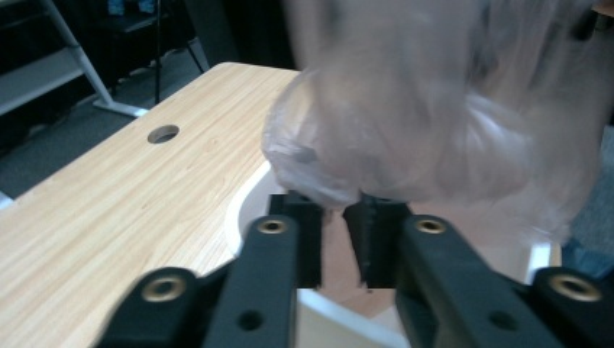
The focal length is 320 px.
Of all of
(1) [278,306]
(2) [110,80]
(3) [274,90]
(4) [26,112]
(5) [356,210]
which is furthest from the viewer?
(2) [110,80]

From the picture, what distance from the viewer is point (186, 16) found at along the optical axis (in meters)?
2.076

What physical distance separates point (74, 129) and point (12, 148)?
306 mm

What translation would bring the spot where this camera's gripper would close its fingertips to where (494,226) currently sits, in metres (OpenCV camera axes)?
(0.060, 0.012, 0.002)

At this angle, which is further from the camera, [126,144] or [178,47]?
[178,47]

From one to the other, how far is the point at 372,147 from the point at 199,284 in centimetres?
5.5

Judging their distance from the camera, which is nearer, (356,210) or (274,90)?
(356,210)

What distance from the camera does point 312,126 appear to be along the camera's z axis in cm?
9.1

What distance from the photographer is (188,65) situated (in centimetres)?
221.3

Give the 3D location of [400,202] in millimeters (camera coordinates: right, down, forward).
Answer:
(26, 8, 89)

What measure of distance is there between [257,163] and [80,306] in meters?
0.236

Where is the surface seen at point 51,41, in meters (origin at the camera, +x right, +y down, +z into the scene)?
(-1.368, -0.711, 1.668)

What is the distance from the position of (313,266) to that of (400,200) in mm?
31

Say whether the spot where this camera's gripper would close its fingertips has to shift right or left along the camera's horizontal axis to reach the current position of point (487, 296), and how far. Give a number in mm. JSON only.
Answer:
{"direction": "right", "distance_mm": 21}

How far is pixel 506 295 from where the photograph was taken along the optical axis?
0.053 meters

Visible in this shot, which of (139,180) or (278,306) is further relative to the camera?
(139,180)

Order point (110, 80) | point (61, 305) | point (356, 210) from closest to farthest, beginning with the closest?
1. point (356, 210)
2. point (61, 305)
3. point (110, 80)

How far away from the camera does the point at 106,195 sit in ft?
1.312

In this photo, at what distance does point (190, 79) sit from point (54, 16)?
2.349 feet

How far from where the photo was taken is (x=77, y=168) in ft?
1.465

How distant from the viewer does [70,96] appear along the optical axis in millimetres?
1862

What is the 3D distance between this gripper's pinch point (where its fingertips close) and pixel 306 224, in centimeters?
2.9

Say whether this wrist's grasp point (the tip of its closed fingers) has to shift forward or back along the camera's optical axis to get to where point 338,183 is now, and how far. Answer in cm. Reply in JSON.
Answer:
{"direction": "back", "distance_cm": 2.1}

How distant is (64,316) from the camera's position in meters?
0.283

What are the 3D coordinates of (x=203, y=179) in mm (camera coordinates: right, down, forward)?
(-133, 6, 402)

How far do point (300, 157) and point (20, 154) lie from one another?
2.182 metres

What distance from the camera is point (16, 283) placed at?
0.315 meters
